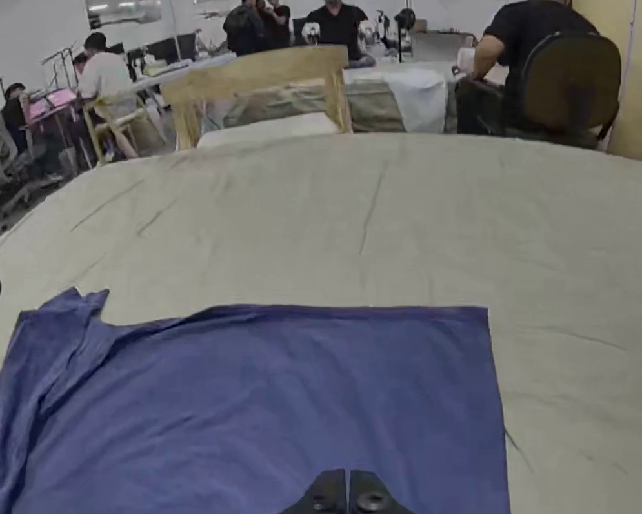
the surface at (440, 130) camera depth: 172.9 centimeters
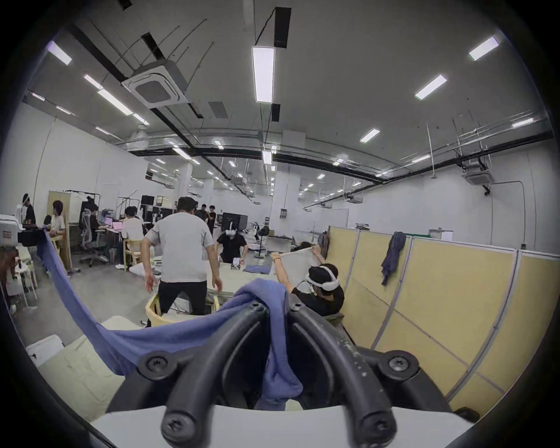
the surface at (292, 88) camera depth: 383.2 centimeters
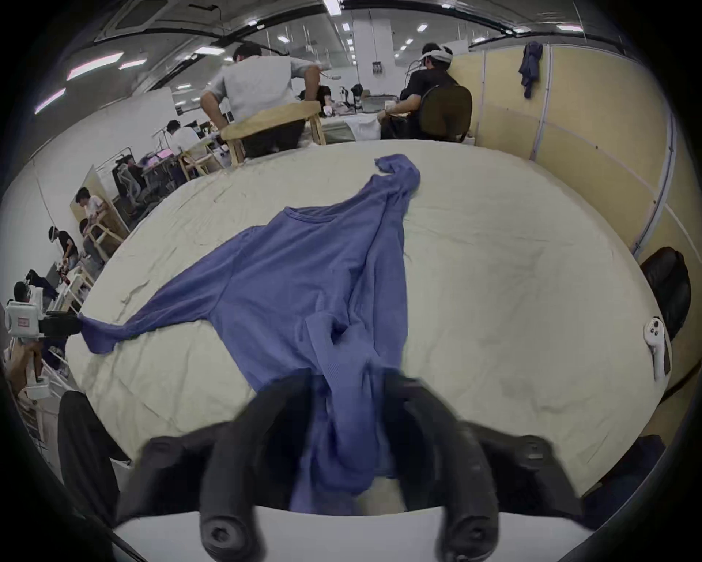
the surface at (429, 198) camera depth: 38.3 centimeters
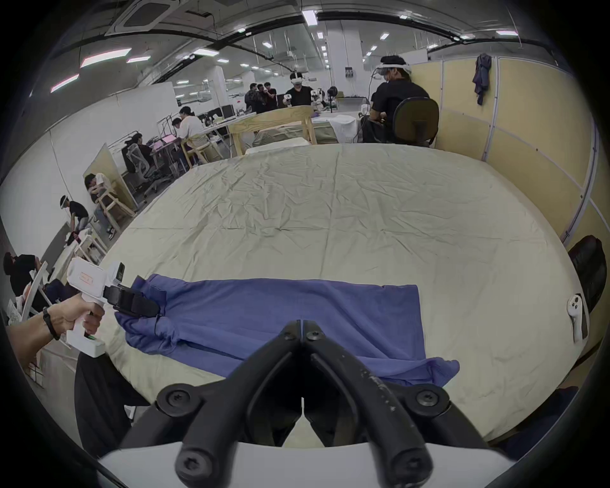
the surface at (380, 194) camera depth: 46.0 centimeters
